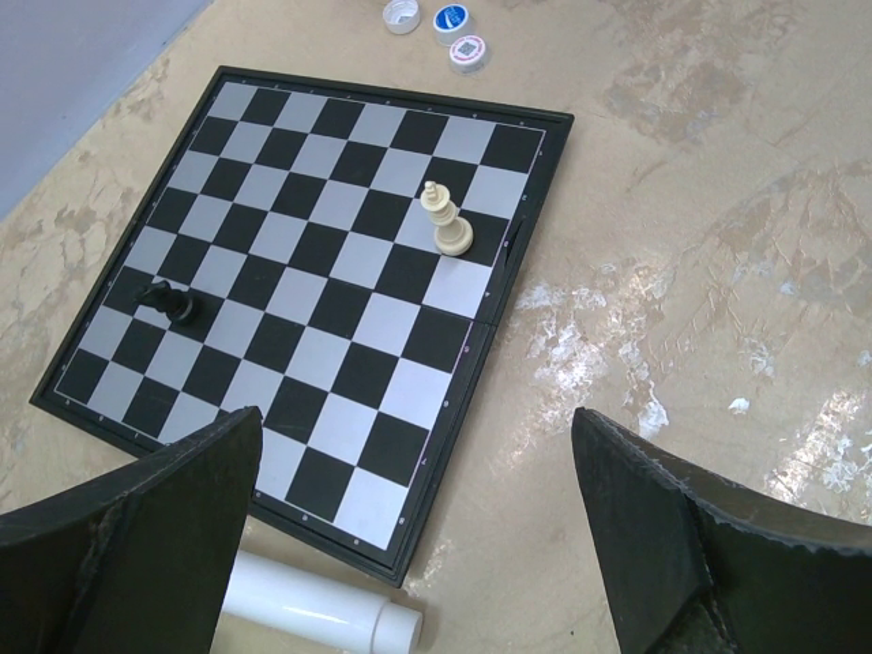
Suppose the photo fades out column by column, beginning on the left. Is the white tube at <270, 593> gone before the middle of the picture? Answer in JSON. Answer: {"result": "yes"}
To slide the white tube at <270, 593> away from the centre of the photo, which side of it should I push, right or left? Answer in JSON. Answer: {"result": "right"}
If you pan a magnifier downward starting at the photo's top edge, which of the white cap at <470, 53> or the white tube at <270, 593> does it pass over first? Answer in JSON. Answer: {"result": "the white cap"}
